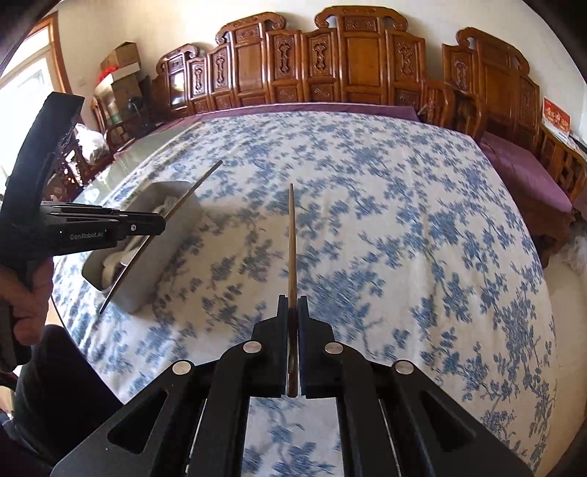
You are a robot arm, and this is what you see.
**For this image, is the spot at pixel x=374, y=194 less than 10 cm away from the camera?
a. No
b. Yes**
a. No

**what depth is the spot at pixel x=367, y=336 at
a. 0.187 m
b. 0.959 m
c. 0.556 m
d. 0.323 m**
a. 0.187 m

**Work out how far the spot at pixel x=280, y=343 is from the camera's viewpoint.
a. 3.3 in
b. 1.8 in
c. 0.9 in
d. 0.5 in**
a. 3.3 in

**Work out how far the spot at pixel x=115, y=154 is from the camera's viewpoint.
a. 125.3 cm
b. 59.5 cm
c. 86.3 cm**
a. 125.3 cm

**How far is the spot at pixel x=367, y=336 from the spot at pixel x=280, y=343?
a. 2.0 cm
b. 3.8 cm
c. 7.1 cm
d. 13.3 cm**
d. 13.3 cm

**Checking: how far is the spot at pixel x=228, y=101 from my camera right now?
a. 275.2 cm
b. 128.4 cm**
b. 128.4 cm

